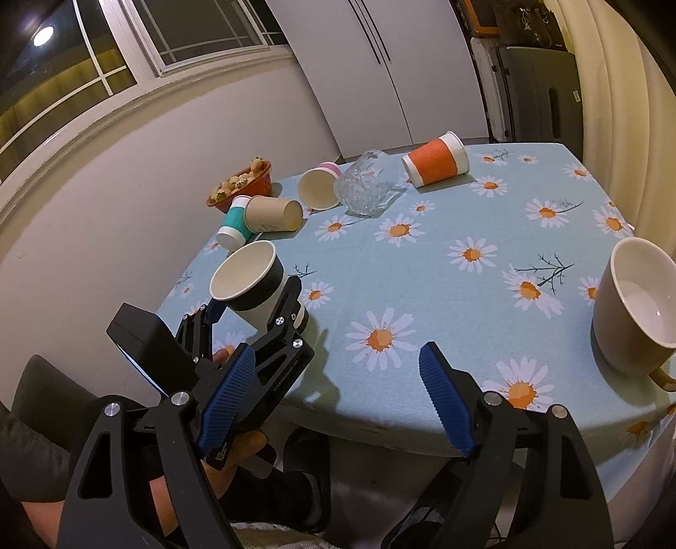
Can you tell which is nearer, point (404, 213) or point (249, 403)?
point (249, 403)

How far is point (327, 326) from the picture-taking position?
260mm

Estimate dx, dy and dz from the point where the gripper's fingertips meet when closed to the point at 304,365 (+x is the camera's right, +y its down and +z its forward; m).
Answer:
(-0.022, 0.023, 0.046)

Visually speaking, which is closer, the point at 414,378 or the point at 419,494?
the point at 414,378

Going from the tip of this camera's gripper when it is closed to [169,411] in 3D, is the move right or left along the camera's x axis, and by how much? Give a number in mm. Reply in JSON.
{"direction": "left", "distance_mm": 53}

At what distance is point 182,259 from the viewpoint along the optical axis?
75.8 centimetres

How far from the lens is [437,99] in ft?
3.729

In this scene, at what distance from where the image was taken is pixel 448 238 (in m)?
0.276

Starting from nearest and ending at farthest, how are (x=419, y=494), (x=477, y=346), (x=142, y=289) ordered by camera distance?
(x=477, y=346) → (x=419, y=494) → (x=142, y=289)

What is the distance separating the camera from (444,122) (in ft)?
4.055

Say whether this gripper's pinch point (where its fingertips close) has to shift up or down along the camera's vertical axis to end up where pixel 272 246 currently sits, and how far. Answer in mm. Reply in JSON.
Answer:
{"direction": "up", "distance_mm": 67}

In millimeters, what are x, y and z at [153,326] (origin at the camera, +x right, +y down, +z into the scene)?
(-96, 24, 112)

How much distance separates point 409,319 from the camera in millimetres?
227

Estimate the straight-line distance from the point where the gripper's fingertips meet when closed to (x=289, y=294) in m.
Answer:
0.096

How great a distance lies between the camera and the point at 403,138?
55.85 inches

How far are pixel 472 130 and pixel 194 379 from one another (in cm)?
170.1

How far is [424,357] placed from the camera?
108mm

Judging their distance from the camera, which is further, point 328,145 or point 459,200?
point 328,145

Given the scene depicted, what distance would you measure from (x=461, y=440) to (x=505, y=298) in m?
0.178

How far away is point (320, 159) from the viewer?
1498 millimetres

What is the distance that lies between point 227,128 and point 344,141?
910 millimetres

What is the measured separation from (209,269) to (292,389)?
334 millimetres

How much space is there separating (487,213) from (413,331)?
18.7 centimetres

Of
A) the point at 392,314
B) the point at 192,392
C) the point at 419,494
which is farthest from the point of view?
the point at 419,494

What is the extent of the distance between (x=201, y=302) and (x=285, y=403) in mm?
250

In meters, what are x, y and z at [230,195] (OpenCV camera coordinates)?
(-0.229, -0.187, 0.515)

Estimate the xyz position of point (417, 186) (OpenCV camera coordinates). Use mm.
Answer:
(128, -146, 368)
